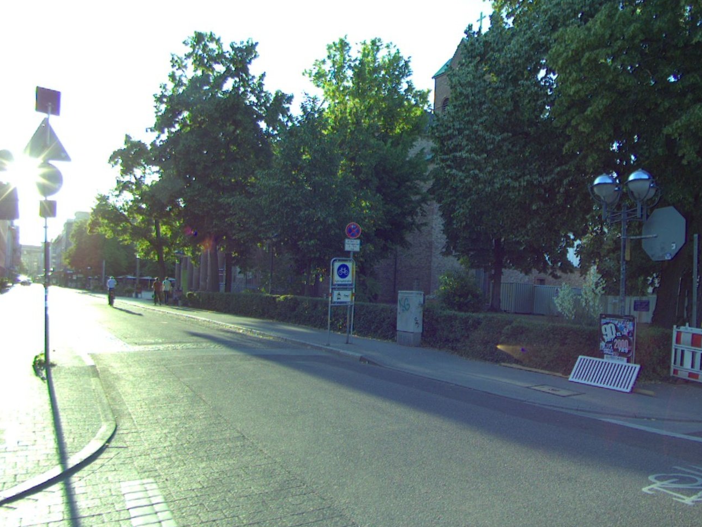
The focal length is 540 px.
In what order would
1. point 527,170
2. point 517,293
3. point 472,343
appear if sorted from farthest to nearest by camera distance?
point 517,293 → point 527,170 → point 472,343

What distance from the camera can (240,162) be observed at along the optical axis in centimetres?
3133

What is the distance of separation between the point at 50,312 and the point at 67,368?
13.7m

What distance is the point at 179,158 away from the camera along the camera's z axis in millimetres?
30986

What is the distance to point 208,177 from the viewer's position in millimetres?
32121

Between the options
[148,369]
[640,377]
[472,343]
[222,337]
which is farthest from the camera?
[222,337]

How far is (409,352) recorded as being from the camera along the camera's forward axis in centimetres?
1268

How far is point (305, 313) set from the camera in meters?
20.4

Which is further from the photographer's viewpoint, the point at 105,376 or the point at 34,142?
the point at 34,142

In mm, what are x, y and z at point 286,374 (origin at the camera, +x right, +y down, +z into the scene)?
(-1078, 1788, 8983)

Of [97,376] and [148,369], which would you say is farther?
[148,369]

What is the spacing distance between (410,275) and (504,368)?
167 ft

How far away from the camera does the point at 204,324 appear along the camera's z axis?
18211mm

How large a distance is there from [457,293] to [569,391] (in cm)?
979

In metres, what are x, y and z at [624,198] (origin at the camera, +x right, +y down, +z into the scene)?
(6.23, -1.42, 12.34)

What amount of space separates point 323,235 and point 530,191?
8811mm

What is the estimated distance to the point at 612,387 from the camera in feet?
30.4

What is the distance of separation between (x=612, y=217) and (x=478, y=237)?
2421 cm

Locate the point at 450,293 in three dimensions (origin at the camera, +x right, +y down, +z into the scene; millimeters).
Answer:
(3453, 999, 18724)

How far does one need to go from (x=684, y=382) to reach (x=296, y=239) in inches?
632

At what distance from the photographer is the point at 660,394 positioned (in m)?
8.93

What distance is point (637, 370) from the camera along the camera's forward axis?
10591 millimetres

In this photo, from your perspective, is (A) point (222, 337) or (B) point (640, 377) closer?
(B) point (640, 377)
